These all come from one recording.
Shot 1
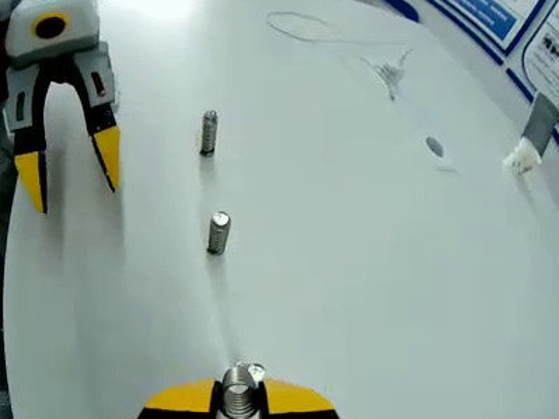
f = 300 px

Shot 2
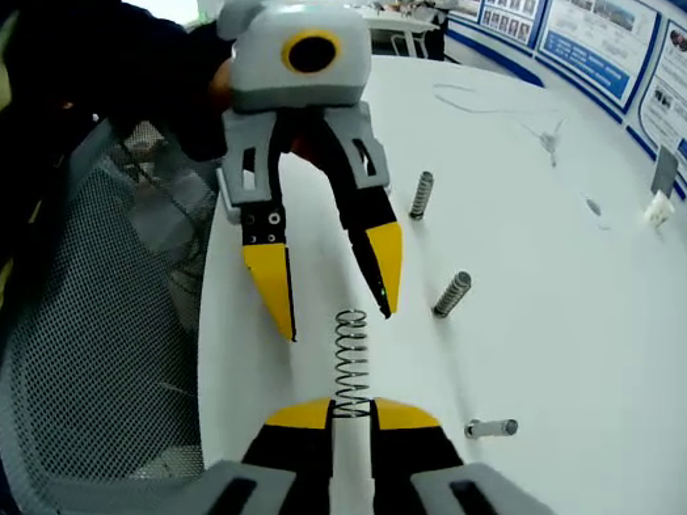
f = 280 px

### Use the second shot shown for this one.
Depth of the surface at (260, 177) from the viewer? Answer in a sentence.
Looking through the camera, the surface at (260, 177) is about 5.3 in away.

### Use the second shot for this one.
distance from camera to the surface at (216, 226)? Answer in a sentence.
Judging by eye, the surface at (216, 226) is 11.3 in from the camera.

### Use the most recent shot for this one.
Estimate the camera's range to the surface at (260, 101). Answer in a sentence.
The distance between the lens and the surface at (260, 101) is 5.2 in.

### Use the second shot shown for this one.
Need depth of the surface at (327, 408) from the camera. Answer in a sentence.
The range from the camera to the surface at (327, 408) is 3.8 in.

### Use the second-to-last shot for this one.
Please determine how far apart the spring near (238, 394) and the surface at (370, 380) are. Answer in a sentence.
The spring near (238, 394) and the surface at (370, 380) sit about 7.4 in from each other.

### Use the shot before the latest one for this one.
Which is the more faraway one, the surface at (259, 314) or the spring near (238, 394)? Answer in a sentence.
Of the pair the surface at (259, 314) and the spring near (238, 394), the one farther out is the surface at (259, 314).

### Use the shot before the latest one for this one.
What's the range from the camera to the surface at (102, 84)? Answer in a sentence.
From where the picture was taken, the surface at (102, 84) is about 7.4 in away.

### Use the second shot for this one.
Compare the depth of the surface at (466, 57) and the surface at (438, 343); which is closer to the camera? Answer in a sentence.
Comparing how far the surface at (466, 57) and the surface at (438, 343) are from the camera, the nearer is the surface at (438, 343).

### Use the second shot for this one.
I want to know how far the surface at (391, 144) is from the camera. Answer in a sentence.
The z-distance from the camera to the surface at (391, 144) is 14.8 in.

